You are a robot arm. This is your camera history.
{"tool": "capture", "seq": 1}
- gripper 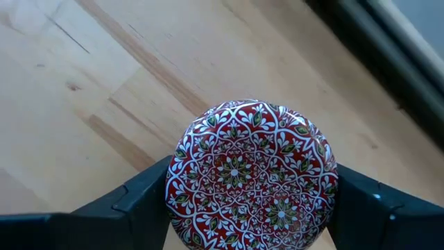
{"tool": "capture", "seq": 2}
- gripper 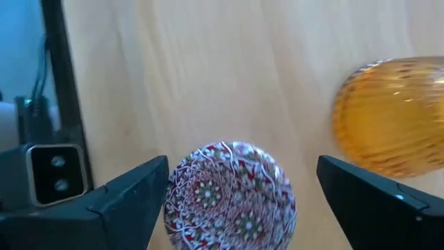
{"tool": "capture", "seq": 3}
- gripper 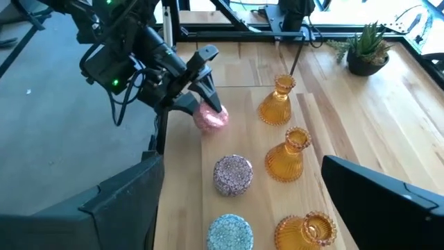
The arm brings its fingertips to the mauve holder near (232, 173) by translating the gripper 1mm to the left, 139mm down and 208mm forward.
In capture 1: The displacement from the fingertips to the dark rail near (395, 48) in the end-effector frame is 92mm to the right, 52mm up and 46mm forward.
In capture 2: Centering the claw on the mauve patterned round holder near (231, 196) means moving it 8mm to the left and 11mm down.
